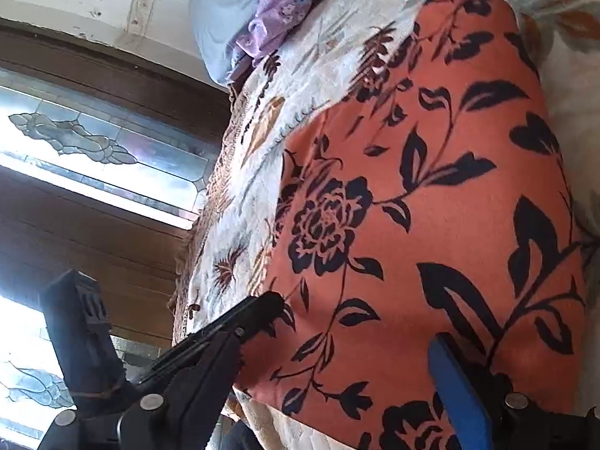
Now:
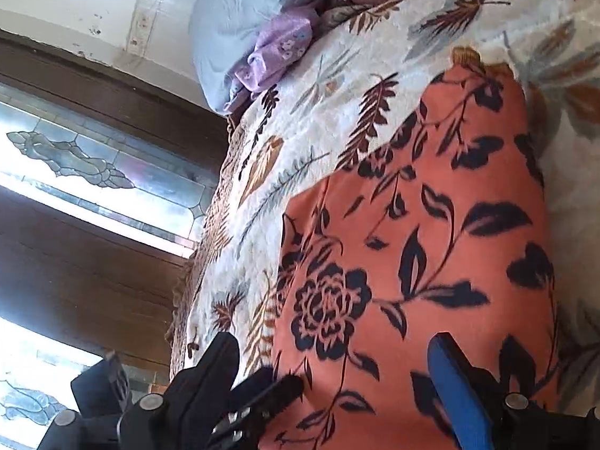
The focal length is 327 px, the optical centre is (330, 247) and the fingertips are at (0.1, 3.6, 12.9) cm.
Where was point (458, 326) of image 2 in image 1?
[465, 198]
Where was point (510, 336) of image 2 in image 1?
[522, 197]
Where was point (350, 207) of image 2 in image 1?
[349, 129]
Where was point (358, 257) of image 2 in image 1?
[358, 167]
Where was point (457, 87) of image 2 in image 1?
[447, 3]
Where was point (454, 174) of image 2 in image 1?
[448, 68]
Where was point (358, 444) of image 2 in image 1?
[362, 359]
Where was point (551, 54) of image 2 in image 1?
out of view
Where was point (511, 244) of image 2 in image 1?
[511, 113]
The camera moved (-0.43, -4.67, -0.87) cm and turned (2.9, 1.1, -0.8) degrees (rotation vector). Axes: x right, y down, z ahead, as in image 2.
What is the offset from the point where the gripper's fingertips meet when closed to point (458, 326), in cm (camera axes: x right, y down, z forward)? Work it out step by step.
Match in image 1: (465, 198)
Lens distortion: too large to triangulate
Estimated depth: about 13.2 cm
Right of the camera: about 5.6 cm
Down from the camera: about 3.4 cm
From the fingertips = (right, down, depth) - fingertips = (5.6, 3.4, 13.2) - (0.1, 3.6, 12.9) = (5.5, -0.2, 0.3) cm
Between the fingers? no
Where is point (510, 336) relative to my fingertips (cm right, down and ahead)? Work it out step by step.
Match in image 1: (522, 197)
Lens distortion: too large to triangulate
Estimated depth: about 11.1 cm
Right of the camera: about 7.1 cm
Down from the camera: about 3.5 cm
From the fingertips = (right, down, depth) - fingertips = (7.1, 3.5, 11.1) - (0.1, 3.6, 12.9) = (7.0, -0.1, -1.8) cm
Between the fingers? no
